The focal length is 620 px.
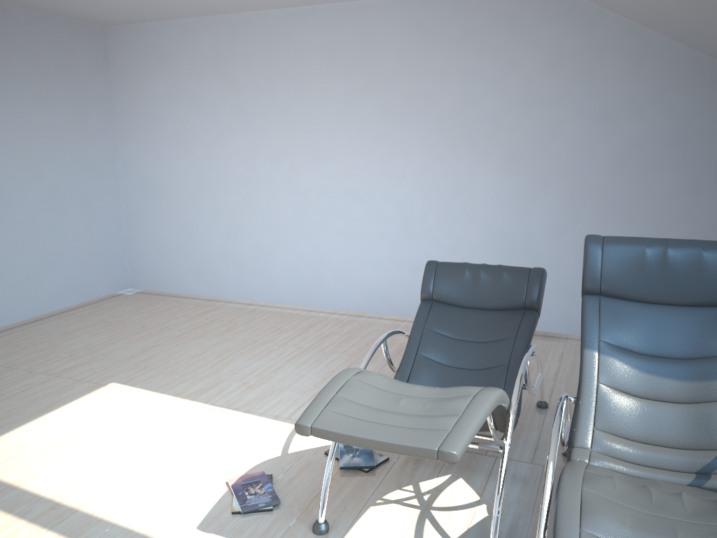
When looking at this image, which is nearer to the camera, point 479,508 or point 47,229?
point 479,508

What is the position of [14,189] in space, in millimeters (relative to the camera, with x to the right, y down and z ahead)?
(-3212, -742, 5796)

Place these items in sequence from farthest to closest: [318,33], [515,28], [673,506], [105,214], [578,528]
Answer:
[105,214] > [318,33] > [515,28] > [673,506] > [578,528]

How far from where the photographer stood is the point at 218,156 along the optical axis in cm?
645

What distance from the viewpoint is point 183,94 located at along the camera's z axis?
6.47 metres

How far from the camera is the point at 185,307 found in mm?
6571

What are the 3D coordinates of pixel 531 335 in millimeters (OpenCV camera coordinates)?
(966, 370, 3476)

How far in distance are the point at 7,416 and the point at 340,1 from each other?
4273 millimetres

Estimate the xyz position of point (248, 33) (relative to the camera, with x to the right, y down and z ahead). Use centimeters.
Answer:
(-107, -230, 605)

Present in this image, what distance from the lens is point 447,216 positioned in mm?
5634

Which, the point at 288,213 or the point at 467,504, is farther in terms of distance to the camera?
the point at 288,213

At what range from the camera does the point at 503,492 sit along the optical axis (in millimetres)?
2539

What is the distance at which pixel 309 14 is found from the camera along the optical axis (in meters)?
5.77

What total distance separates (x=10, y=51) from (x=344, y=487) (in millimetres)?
5060

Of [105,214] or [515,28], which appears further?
[105,214]

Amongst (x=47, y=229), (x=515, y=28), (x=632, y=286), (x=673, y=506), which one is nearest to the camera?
(x=673, y=506)

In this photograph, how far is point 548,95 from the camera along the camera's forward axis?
511 cm

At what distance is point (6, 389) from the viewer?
4407 millimetres

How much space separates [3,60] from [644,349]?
575 cm

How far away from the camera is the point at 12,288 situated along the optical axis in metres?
5.85

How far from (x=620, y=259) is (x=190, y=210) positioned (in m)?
4.92

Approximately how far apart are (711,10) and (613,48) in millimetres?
1517

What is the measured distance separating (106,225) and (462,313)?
185 inches
